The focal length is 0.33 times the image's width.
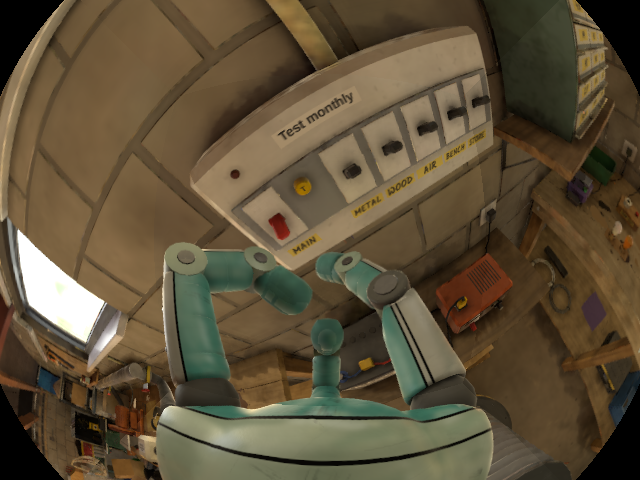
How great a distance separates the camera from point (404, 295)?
72 millimetres

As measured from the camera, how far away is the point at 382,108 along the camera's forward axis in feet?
0.639

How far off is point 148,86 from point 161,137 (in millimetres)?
84

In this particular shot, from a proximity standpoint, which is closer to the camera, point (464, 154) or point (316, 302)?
point (464, 154)

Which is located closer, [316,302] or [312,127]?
[312,127]

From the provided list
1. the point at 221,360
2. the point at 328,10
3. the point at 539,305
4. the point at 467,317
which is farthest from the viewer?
the point at 539,305

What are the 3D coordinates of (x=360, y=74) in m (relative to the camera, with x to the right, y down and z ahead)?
(0.041, -0.167, 0.165)

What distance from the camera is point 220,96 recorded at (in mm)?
218

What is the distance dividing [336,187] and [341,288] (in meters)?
0.397

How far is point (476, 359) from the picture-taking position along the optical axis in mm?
710

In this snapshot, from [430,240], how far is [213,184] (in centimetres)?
56.1

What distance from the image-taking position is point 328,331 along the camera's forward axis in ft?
0.334

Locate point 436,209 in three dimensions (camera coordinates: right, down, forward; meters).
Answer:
(0.294, -0.077, 0.474)

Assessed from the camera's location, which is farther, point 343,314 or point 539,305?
point 539,305

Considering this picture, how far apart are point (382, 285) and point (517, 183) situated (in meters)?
0.850

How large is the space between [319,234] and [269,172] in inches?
4.53

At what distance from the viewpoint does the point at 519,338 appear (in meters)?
0.829

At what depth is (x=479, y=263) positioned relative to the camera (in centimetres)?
51.2

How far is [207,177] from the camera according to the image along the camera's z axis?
0.650 feet

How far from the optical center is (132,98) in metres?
0.165

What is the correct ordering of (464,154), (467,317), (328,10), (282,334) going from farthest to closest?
(282,334) → (467,317) → (464,154) → (328,10)

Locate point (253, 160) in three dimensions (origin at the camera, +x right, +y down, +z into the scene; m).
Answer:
(-0.069, -0.083, 0.202)
